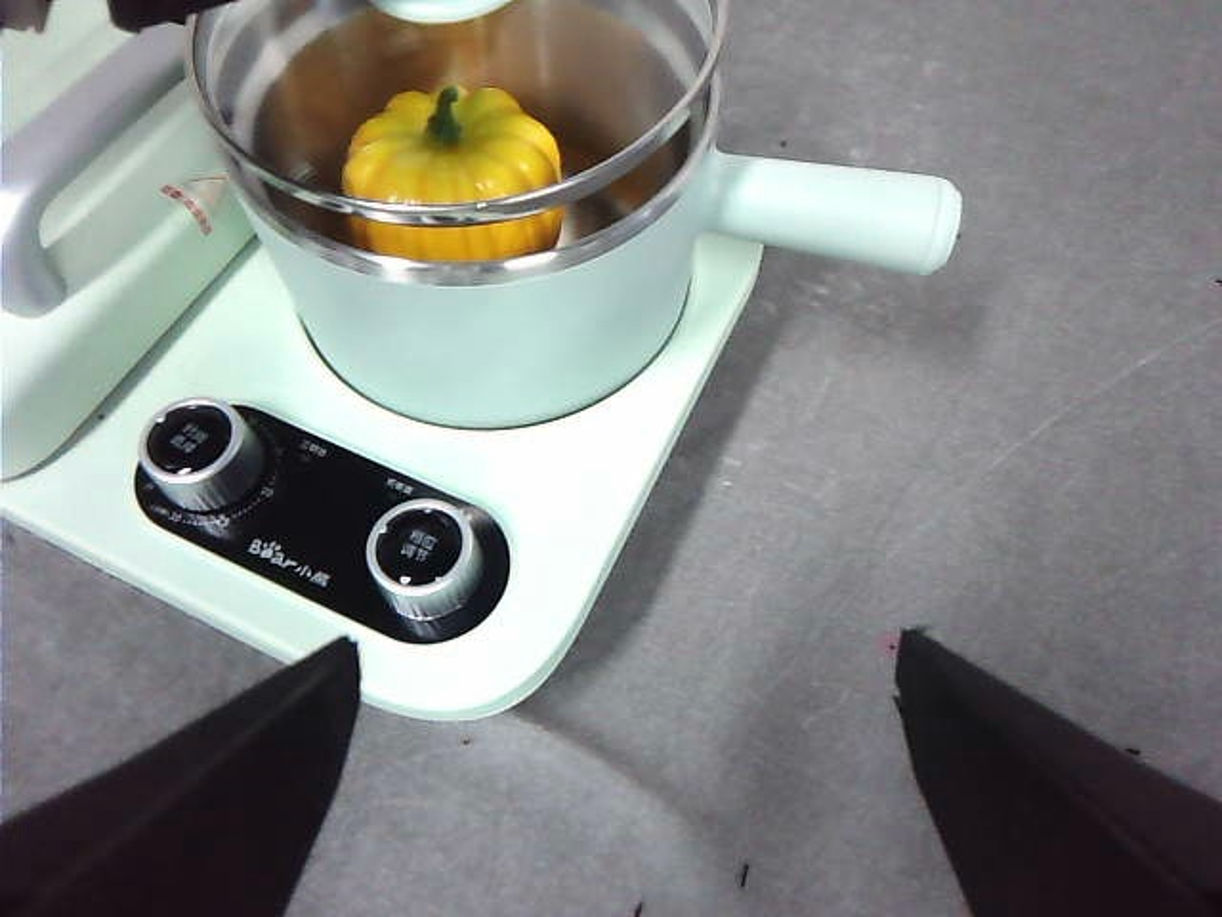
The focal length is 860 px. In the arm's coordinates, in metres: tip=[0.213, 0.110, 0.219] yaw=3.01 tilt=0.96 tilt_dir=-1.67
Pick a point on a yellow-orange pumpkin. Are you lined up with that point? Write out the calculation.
Yellow-orange pumpkin: pixel (453, 167)
Where the gripper would land if lowered vertically: (647, 875)
Offset right in the image ≈ -0.065 m
Offset up in the image ≈ 0.208 m
Image right, in the arm's axes = (cos(yaw), sin(yaw)) = (cos(3.01), sin(3.01)) = (-0.991, 0.131)
Image up, in the arm's axes = (-sin(yaw), cos(yaw)) = (-0.131, -0.991)
Move = offset right × image right + offset up × image up = -0.065 × (-0.991, 0.131) + 0.208 × (-0.131, -0.991) = (0.037, -0.215) m
New position = tip + move = (0.213, 0.110) + (0.037, -0.215) = (0.250, -0.105) m
Distance to move = √(0.037² + (-0.215)²) = 0.218 m
Lined up (within 0.02 m)? 0.218 ≥ 0.02, so no
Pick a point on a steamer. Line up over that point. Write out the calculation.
Steamer: pixel (499, 325)
Where the gripper would land if lowered vertically: (647, 875)
Offset right in the image ≈ -0.042 m
Offset up in the image ≈ 0.132 m
Image right, in the arm's axes = (cos(yaw), sin(yaw)) = (cos(3.01), sin(3.01)) = (-0.991, 0.131)
Image up, in the arm's axes = (-sin(yaw), cos(yaw)) = (-0.131, -0.991)
Move = offset right × image right + offset up × image up = -0.042 × (-0.991, 0.131) + 0.132 × (-0.131, -0.991) = (0.024, -0.136) m
New position = tip + move = (0.213, 0.110) + (0.024, -0.136) = (0.237, -0.026) m
Distance to move = √(0.024² + (-0.136)²) = 0.138 m
Lined up already (within 0.02 m)? 0.138 ≥ 0.02, so no
